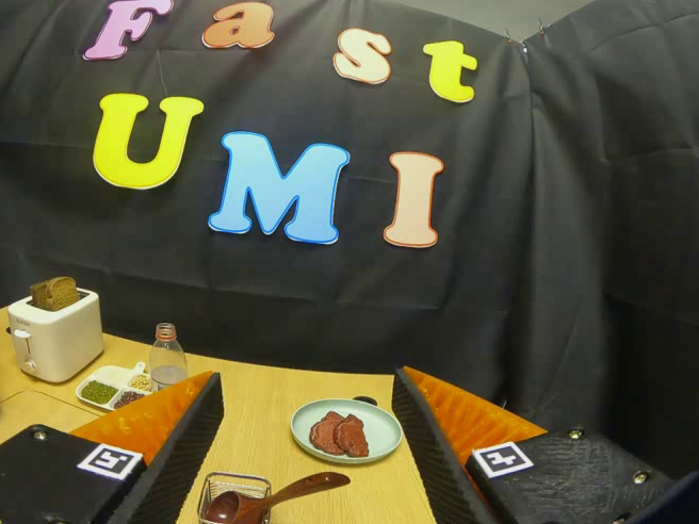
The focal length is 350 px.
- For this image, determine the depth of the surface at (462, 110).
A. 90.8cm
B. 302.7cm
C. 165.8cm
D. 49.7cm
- A. 90.8cm
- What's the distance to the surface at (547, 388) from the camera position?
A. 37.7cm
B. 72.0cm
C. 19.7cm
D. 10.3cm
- B. 72.0cm
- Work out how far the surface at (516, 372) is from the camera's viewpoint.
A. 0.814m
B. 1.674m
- A. 0.814m
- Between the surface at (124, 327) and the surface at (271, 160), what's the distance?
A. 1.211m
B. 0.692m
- B. 0.692m
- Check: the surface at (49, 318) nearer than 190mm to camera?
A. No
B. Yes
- A. No
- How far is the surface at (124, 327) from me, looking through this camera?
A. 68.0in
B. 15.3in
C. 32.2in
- C. 32.2in
